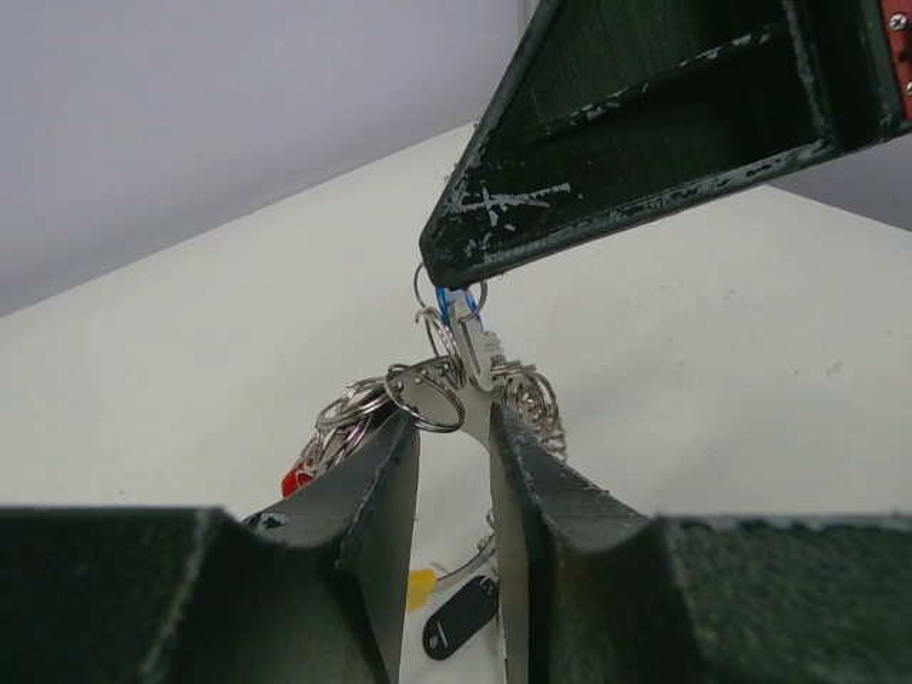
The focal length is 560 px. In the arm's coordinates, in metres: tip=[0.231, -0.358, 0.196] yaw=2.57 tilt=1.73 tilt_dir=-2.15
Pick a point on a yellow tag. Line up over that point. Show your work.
Yellow tag: at (422, 580)
Going straight down, the gripper lands at: (483, 663)
Error right in the picture: about -0.030 m
Error up in the picture: about 0.038 m
Picture right, in the arm's axes = (cos(yaw), sin(yaw)) = (cos(2.57), sin(2.57)) = (-0.841, 0.541)
Picture up, in the arm's axes = (-sin(yaw), cos(yaw)) = (-0.541, -0.841)
Move = error right * picture right + error up * picture up = -0.030 * (-0.841, 0.541) + 0.038 * (-0.541, -0.841) = (0.005, -0.048) m
New position = tip + move = (0.231, -0.358) + (0.005, -0.048) = (0.236, -0.406) m
Distance to move = sqrt(0.005^2 + (-0.048)^2) = 0.048 m
Lined up before moving (within 0.02 m)? 0.048 >= 0.02, so no
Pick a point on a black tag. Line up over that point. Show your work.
Black tag: at (473, 604)
Going straight down, the gripper lands at: (483, 663)
Error right in the picture: about -0.004 m
Error up in the picture: about 0.026 m
Picture right, in the arm's axes = (cos(yaw), sin(yaw)) = (cos(2.57), sin(2.57)) = (-0.841, 0.541)
Picture up, in the arm's axes = (-sin(yaw), cos(yaw)) = (-0.541, -0.841)
Move = error right * picture right + error up * picture up = -0.004 * (-0.841, 0.541) + 0.026 * (-0.541, -0.841) = (-0.011, -0.024) m
New position = tip + move = (0.231, -0.358) + (-0.011, -0.024) = (0.220, -0.382) m
Distance to move = sqrt((-0.011)^2 + (-0.024)^2) = 0.026 m
Lined up before moving (within 0.02 m)? 0.026 >= 0.02, so no
